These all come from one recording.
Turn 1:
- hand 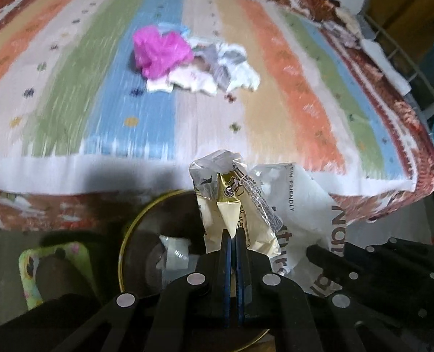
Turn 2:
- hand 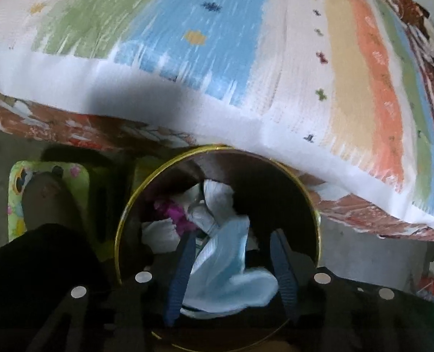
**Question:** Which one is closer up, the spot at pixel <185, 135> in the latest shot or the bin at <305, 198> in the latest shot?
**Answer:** The spot at pixel <185, 135> in the latest shot sits closer.

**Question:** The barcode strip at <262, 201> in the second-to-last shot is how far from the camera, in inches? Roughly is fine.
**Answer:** Its depth is about 5 inches.

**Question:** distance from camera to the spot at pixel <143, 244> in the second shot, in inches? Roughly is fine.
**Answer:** Estimated at 14 inches.

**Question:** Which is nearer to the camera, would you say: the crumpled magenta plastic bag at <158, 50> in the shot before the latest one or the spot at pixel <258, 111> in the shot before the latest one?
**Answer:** Looks like the crumpled magenta plastic bag at <158, 50> in the shot before the latest one.

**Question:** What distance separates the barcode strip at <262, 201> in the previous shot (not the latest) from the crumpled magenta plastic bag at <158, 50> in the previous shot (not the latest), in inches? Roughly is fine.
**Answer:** About 10 inches, straight-line.

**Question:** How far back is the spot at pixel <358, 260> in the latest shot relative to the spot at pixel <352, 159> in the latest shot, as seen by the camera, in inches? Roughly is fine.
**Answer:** Estimated 29 inches.

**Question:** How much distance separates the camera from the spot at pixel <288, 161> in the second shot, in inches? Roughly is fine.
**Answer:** Roughly 9 inches from the viewpoint.

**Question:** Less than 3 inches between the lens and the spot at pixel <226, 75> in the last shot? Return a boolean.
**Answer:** False

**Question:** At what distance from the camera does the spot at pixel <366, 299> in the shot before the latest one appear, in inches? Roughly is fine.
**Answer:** That's 4 inches.

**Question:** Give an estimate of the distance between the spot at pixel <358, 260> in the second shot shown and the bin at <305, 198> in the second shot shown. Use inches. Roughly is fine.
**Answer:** The distance is about 42 inches.

